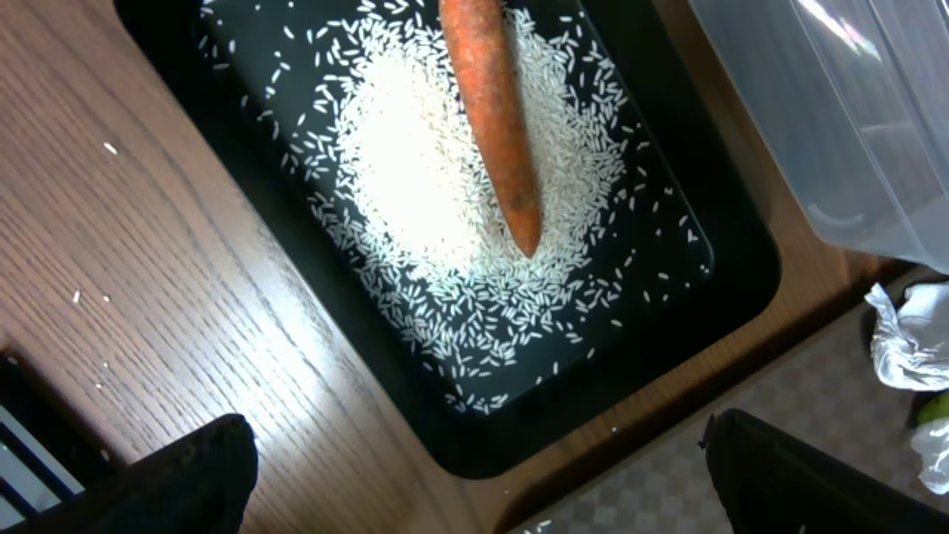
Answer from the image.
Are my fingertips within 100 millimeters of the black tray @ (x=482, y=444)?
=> No
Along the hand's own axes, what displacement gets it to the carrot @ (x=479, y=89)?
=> 1 millimeter to the right, 49 millimeters up, 156 millimeters forward
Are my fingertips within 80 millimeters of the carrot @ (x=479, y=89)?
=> No
